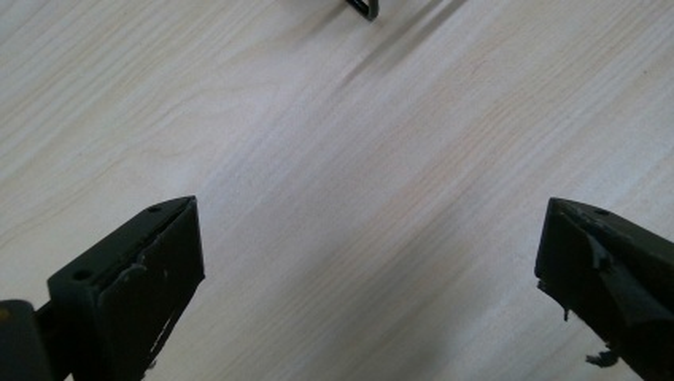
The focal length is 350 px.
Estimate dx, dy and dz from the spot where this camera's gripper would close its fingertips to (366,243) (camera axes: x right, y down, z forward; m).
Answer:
(0.002, 0.015, 0.023)

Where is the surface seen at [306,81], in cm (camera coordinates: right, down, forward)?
(-1.3, -4.7, 15.1)

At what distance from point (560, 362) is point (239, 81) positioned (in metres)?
0.169

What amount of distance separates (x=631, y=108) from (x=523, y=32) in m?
0.052

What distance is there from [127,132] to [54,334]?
4.77 inches

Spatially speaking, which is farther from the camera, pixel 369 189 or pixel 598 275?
pixel 369 189

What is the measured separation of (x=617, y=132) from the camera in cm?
13.4

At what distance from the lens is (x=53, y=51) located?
168 millimetres

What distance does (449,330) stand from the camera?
127mm

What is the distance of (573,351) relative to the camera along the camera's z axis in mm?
122

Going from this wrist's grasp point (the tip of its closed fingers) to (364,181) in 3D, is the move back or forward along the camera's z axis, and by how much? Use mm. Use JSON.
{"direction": "forward", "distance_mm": 28}

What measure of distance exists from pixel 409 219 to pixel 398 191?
0.040 ft

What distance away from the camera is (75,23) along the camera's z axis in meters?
0.169

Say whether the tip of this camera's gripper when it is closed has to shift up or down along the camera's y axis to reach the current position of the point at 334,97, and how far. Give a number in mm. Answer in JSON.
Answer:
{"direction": "up", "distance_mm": 46}

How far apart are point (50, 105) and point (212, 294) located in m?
0.122

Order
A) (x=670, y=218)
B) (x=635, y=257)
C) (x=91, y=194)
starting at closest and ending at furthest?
(x=635, y=257) → (x=670, y=218) → (x=91, y=194)

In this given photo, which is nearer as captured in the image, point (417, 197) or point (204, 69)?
point (417, 197)

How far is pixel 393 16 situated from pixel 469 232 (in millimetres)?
99

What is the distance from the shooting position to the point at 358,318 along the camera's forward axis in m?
0.131

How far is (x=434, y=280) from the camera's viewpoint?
131mm

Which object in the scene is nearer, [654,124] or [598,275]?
[598,275]

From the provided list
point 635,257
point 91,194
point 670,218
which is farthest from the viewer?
point 91,194

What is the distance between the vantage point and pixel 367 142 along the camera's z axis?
0.143m

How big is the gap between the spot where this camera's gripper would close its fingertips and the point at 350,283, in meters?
0.037

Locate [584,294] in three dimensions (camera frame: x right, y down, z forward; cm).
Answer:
(5.3, 2.2, 7.3)

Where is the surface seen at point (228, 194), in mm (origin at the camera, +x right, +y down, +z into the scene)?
(-45, 2, 145)

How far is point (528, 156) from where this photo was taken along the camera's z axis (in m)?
0.135
